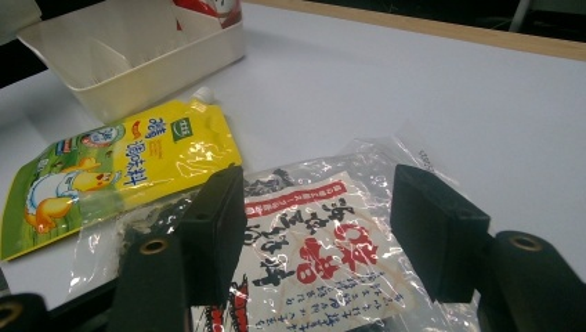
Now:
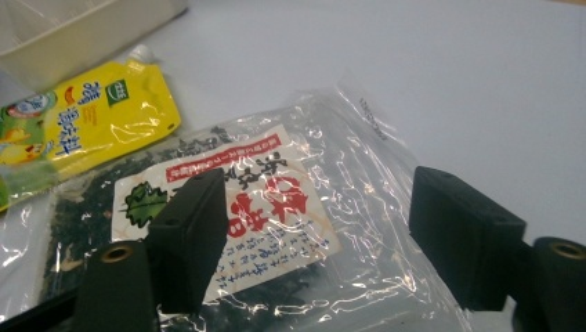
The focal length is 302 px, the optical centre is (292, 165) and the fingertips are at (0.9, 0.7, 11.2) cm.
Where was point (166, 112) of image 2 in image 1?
[227, 151]
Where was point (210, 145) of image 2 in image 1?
[275, 187]
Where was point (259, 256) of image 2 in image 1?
[330, 306]
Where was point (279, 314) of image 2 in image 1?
out of view
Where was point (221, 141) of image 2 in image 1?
[284, 184]
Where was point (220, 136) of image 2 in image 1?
[285, 178]
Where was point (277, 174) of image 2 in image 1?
[344, 222]
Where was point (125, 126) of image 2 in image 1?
[188, 162]
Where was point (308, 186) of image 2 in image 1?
[378, 235]
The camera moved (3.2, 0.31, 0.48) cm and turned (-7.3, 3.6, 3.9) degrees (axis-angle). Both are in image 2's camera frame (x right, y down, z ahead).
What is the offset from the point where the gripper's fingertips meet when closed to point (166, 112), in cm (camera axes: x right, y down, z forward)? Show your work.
In image 1: (227, 151)
Lens distortion: small
With the camera's turn undone = (227, 151) rotated by (7.3, -3.6, -3.9) degrees = (204, 117)
Parallax in x = 204 - 166 = 38 px
Pixels from centre = 204 - 292 = -88 px
Depth = (focal length × move right - pixels from centre × move ahead) / parallax = (302 × 3.2 - (-88) × 0.48) / 38 = (966.4 - (-42.24)) / 38 = 1008.64 / 38 = 26.5 cm
Right of the camera = (x - centre x) × depth / focal length = (166 - 292) × 26.5 / 302 = -11.1 cm
Down from the camera = (y - centre y) × depth / focal length = (112 - 165) × 26.5 / 302 = -4.7 cm
From the fingertips = (right, down, depth) - fingertips = (-11.1, -4.7, 26.5) - (0.9, 0.7, 11.2) = (-12.0, -5.4, 15.3) cm
Would the fingertips close on that exact spot? no
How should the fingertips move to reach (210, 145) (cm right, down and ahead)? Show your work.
In image 1: (275, 187)
Lens distortion: small
With the camera's turn undone = (275, 187) rotated by (7.3, -3.6, -3.9) degrees = (256, 150)
Parallax in x = 256 - 210 = 46 px
Pixels from centre = 256 - 292 = -36 px
Depth = (focal length × move right - pixels from centre × move ahead) / parallax = (302 × 3.2 - (-36) × 0.48) / 46 = (966.4 - (-17.28)) / 46 = 983.68 / 46 = 21.4 cm
Right of the camera = (x - centre x) × depth / focal length = (210 - 292) × 21.4 / 302 = -5.8 cm
Down from the camera = (y - centre y) × depth / focal length = (145 - 165) × 21.4 / 302 = -1.4 cm
From the fingertips = (right, down, depth) - fingertips = (-5.8, -1.4, 21.4) - (0.9, 0.7, 11.2) = (-6.7, -2.1, 10.2) cm
Would the fingertips close on that exact spot? no
